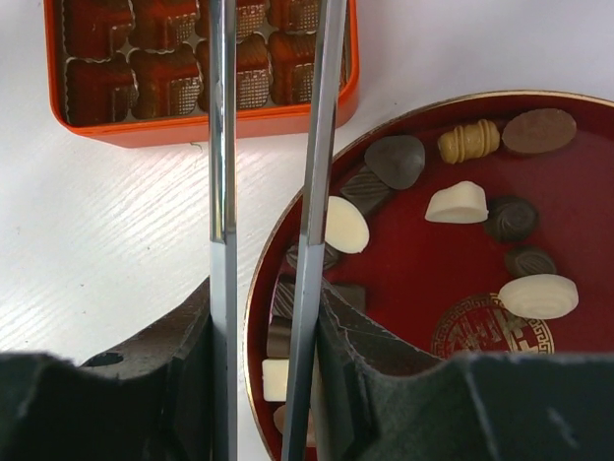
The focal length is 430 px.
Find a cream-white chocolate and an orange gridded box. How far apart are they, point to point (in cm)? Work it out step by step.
Cream-white chocolate: pixel (539, 296), depth ≈ 23.5 cm
Orange gridded box: pixel (128, 46), depth ≈ 26.5 cm
Gap across the image ≈ 28.3 cm
Depth gap = 26.5 − 23.5 = 3.0 cm
Straight-line distance = √(gap across the image² + depth gap²) = √(28.3² + 3.0²) = 28.5 cm
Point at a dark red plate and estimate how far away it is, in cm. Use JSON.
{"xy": [606, 188], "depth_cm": 24.4}
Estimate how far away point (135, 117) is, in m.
0.27
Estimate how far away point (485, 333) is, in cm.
25.9
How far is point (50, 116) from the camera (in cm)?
32.0
